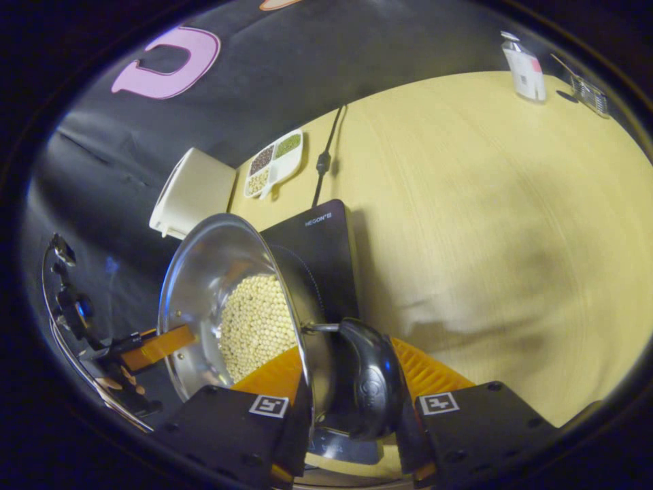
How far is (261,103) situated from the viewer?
1.139 feet

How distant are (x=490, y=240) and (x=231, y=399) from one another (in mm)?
224

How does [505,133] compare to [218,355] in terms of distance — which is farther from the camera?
[218,355]

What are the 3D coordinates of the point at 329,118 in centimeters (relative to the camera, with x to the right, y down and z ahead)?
(-0.1, -30.0, 38.4)

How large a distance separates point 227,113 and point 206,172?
18.3cm

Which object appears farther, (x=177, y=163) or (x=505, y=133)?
(x=177, y=163)

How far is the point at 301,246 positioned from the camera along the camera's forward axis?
0.800ft

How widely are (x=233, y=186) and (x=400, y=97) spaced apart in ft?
1.544

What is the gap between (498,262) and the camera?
5.69 inches

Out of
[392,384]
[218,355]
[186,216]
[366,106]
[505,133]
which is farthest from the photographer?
[186,216]

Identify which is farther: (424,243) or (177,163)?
(177,163)

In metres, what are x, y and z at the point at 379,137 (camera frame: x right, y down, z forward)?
(0.074, -0.184, 0.282)

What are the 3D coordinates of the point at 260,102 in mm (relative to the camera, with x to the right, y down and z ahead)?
(-145, -332, 344)

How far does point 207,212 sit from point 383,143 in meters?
0.432

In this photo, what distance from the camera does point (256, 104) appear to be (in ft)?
1.140

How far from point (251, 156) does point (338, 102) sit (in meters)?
0.268

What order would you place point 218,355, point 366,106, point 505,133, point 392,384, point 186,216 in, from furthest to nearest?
point 186,216
point 366,106
point 218,355
point 505,133
point 392,384

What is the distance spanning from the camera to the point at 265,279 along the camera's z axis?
240 mm

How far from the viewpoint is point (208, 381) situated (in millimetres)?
223

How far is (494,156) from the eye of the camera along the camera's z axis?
168 millimetres

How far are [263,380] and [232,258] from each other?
0.617 feet

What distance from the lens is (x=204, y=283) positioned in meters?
0.270

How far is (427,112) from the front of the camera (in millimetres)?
244
